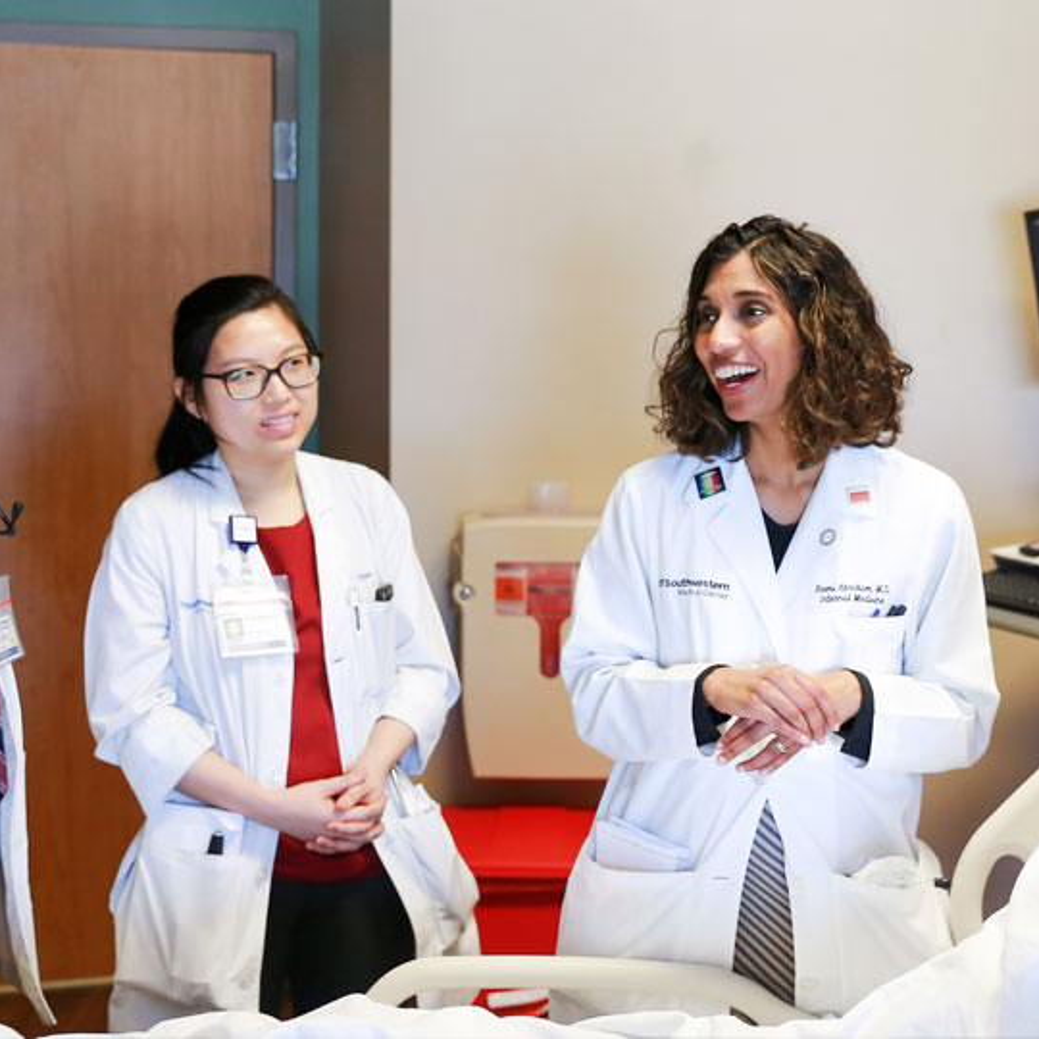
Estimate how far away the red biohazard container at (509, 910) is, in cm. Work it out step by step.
Edges: (517, 805), (517, 1014)
Real span: about 36.7 cm
Span in the image = 1014 - 805 = 209 px
Focal length: about 1430 px
Depth = focal length * real span / span in the image = 1430 * 36.7 / 209 = 251.1 cm
